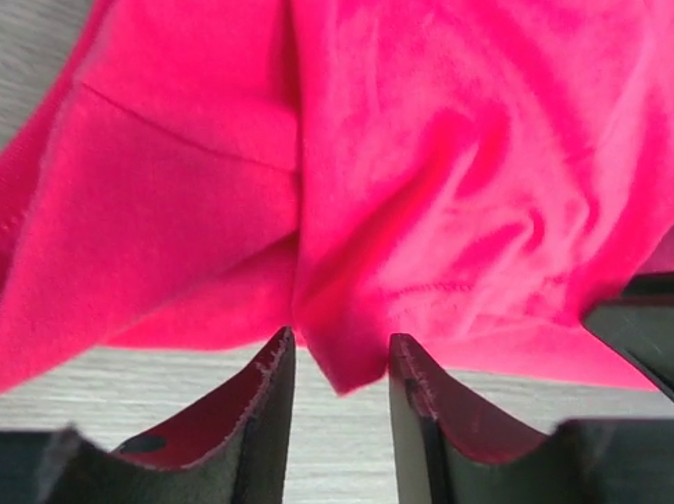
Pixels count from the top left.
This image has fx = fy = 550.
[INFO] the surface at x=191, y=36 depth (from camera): 135 mm
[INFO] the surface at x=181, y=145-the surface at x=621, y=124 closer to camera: The surface at x=181, y=145
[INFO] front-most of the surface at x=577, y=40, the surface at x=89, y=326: The surface at x=89, y=326
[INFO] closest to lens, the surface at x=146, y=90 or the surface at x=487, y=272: The surface at x=146, y=90
